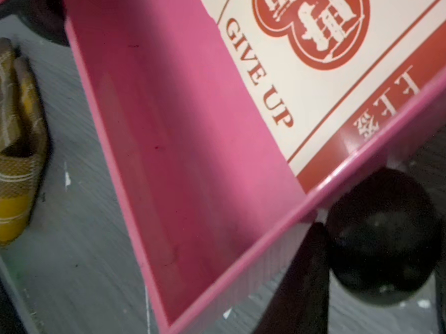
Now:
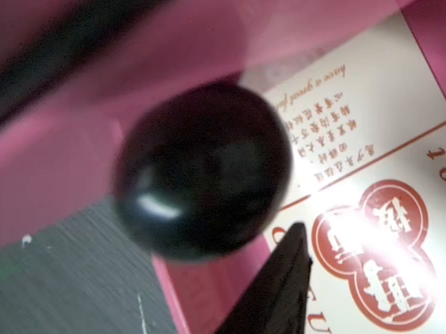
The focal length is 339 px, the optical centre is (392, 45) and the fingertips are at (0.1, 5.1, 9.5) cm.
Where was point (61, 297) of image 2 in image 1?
[88, 222]
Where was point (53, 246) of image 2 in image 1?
[82, 180]
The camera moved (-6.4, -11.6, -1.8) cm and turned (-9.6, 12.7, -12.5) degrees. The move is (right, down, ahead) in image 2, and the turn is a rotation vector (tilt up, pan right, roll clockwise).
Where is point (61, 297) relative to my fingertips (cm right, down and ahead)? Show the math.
In image 1: (88, 222)
Lens distortion: small
With the camera's turn undone = (88, 222) rotated by (9.6, -12.7, 12.5) degrees = (-91, 102)
Shift in y = 102 − 297 = -195 px
Pixels from centre = 102 − 45 = 57 px
Depth = (focal length × move down − pixels from centre × move ahead) ÷ shift = (339 × (-11.6) − 57 × (-1.8)) ÷ (-195) = (-3932.4 − (-102.6)) ÷ (-195) = -3829.8 ÷ (-195) = 19.6 cm
Right of the camera ≈ -19.2 cm
Down from the camera ≈ 13.7 cm
Offset = (right, down, depth) − fingertips = (-19.2, 13.7, 19.6) − (0.1, 5.1, 9.5) = (-19.3, 8.6, 10.1) cm
Is that point where the fingertips would close? no
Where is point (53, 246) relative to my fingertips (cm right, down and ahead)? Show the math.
In image 1: (82, 180)
Lens distortion: small
With the camera's turn undone = (82, 180) rotated by (9.6, -12.7, 12.5) degrees = (-99, 52)
Shift in y = 52 − 246 = -194 px
Pixels from centre = 52 − 45 = 7 px
Depth = (focal length × move down − pixels from centre × move ahead) ÷ shift = (339 × (-11.6) − 7 × (-1.8)) ÷ (-194) = (-3932.4 − (-12.6)) ÷ (-194) = -3919.8 ÷ (-194) = 20.2 cm
Right of the camera ≈ -20.3 cm
Down from the camera ≈ 11.2 cm
Offset = (right, down, depth) − fingertips = (-20.3, 11.2, 20.2) − (0.1, 5.1, 9.5) = (-20.4, 6.1, 10.7) cm
Is that point where the fingertips would close? no
